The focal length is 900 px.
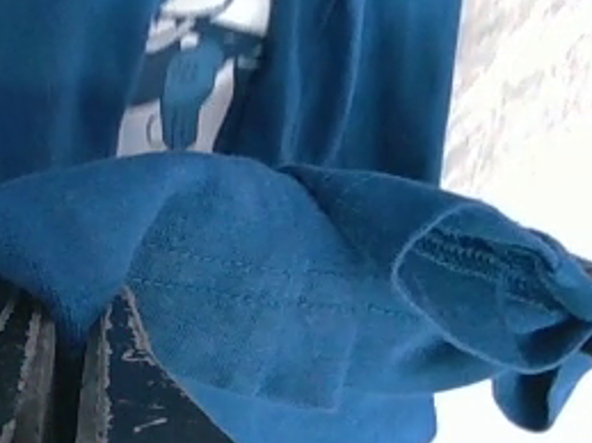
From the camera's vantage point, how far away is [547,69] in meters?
0.387

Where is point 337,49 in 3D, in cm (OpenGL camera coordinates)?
(1.1, 4.8, -25.4)

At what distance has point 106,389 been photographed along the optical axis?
0.095m

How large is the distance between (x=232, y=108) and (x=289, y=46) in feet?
0.078

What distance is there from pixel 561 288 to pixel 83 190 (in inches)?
4.24

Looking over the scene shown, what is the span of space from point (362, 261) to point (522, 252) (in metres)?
0.033

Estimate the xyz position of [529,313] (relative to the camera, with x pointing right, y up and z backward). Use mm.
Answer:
(48, -20, -204)

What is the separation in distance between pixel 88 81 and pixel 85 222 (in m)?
0.080

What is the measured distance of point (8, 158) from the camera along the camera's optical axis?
196 millimetres

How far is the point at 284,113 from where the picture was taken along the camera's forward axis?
0.253 metres

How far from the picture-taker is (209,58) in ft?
0.787

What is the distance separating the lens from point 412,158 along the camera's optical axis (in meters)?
0.300

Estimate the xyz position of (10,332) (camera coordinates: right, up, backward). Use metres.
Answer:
(-0.037, -0.014, -0.111)

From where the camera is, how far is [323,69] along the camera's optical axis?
0.258 m

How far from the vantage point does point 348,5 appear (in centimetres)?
24.6

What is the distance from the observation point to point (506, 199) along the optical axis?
392mm

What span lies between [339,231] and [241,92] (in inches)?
3.53
